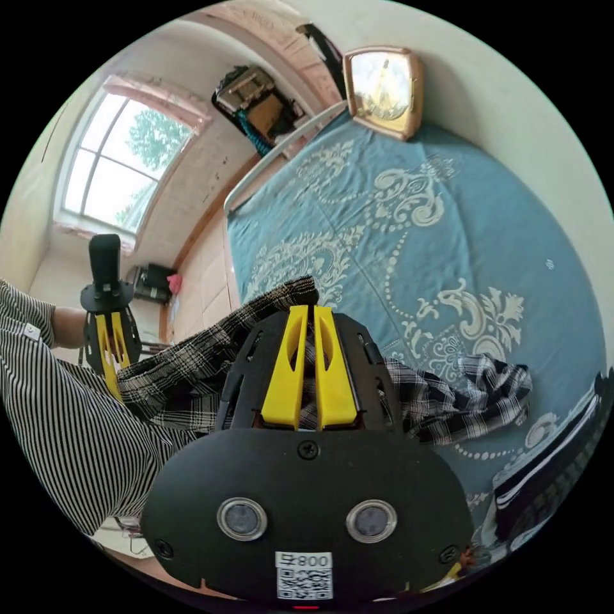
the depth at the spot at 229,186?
The depth is 224.6cm.
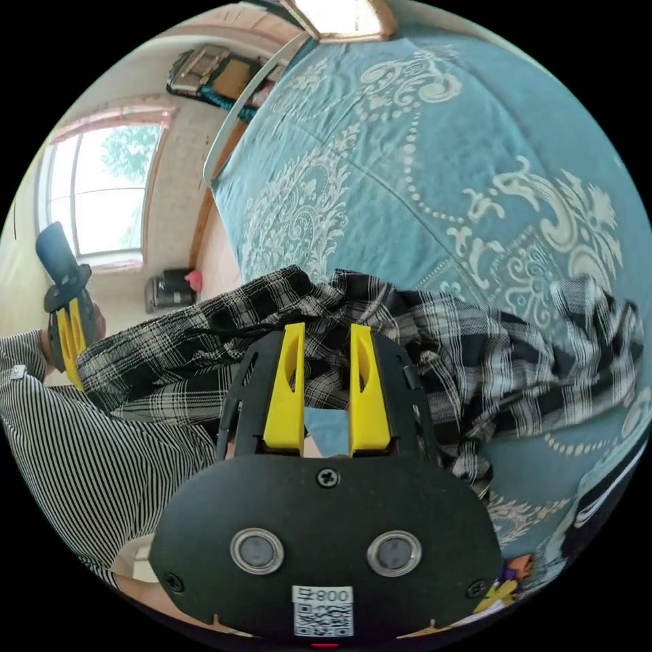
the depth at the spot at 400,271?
The depth is 22.6cm.
